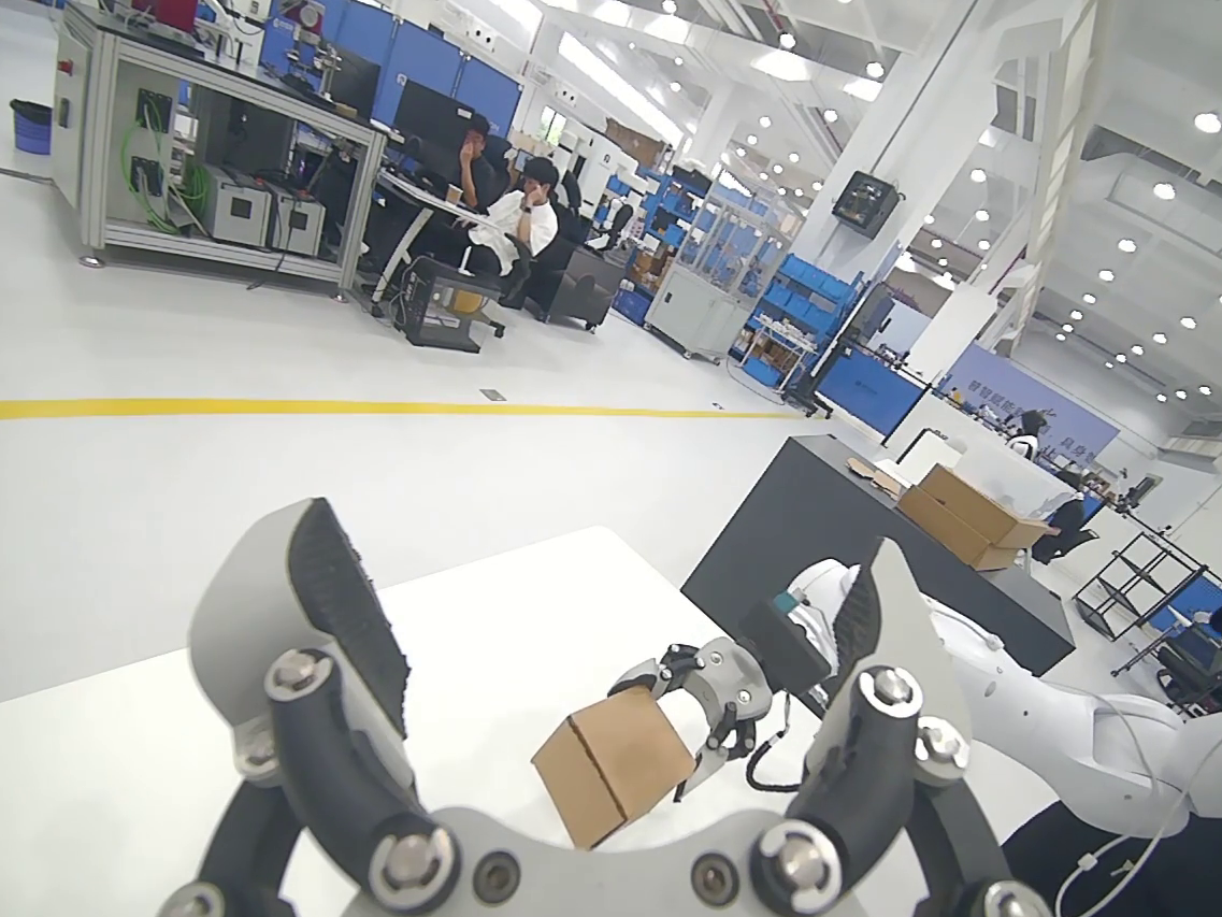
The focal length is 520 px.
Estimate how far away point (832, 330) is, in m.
5.970
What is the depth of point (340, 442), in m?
1.895
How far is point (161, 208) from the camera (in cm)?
212.2
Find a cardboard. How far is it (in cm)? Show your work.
Position in the image: (615, 758)
Edges: (552, 800), (670, 724)
Apparent span = sqrt((670 - 552)**2 + (800 - 724)**2) = 140 px
Physical span ~ 10.5 cm
Depth = focal length * physical span / apparent span = 520 * 10.5 / 140 = 39.0 cm
